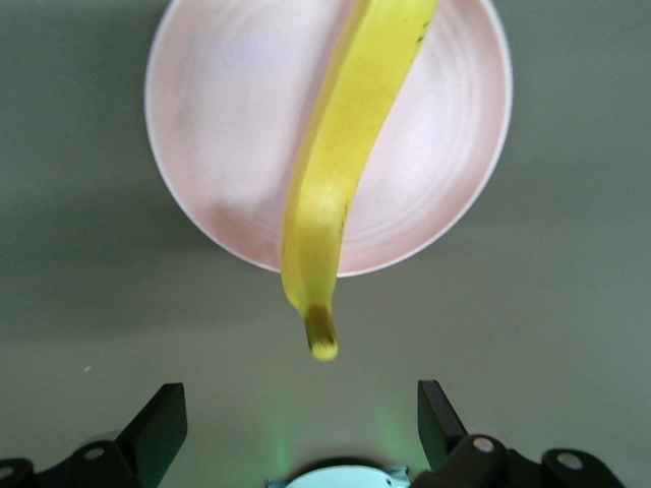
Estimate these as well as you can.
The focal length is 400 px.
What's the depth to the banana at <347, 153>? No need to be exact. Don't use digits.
twenty-one centimetres
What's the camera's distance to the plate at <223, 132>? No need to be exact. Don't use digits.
twenty-three centimetres
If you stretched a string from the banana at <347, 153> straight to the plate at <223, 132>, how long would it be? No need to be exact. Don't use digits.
eight centimetres
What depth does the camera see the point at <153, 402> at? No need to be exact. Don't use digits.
thirteen centimetres
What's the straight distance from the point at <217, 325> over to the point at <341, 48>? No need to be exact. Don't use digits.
twenty-four centimetres
